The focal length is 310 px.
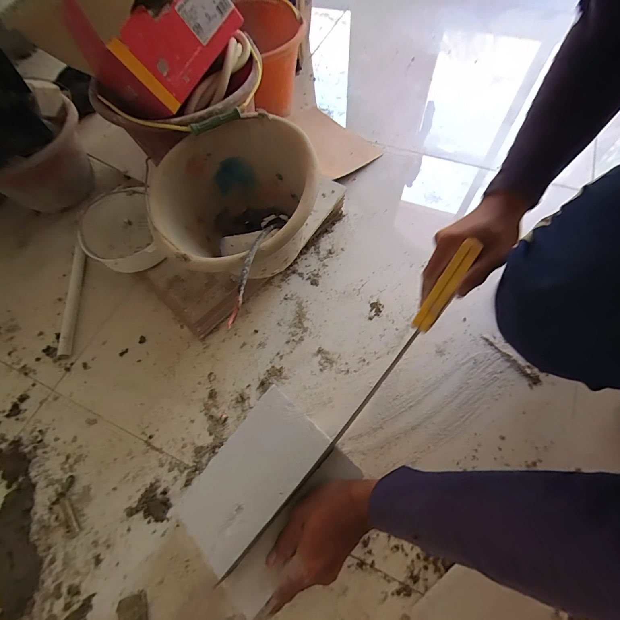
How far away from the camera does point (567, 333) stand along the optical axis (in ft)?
0.88

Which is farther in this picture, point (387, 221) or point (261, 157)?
point (387, 221)

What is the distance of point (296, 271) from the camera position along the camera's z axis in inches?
24.12

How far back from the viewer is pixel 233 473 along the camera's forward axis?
1.318ft

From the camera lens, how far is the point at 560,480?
242mm

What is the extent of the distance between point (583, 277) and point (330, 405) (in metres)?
0.36

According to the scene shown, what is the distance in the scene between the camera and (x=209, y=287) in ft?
1.84

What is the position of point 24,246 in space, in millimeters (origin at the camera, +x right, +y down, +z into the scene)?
(-612, -136, 665)

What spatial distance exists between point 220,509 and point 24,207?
76.6cm

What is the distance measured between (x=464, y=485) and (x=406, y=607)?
0.24m

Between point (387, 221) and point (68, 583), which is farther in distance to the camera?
point (387, 221)

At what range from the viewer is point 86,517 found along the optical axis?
0.45 m

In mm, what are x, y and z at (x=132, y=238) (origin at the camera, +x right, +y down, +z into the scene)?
(-331, -133, 578)

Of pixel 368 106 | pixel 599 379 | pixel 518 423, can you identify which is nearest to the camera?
pixel 599 379

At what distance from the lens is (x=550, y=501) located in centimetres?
22.5

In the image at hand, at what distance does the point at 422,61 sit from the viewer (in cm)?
91.8

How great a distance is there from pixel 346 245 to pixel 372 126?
38.1 centimetres

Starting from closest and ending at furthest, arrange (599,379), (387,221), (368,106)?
(599,379) → (387,221) → (368,106)

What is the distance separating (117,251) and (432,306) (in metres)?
0.54

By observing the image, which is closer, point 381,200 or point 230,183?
point 230,183

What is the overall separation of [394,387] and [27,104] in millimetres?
792

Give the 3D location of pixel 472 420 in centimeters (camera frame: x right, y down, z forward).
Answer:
(25.2, 17.2, 48.1)

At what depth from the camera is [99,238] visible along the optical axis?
1.762 ft
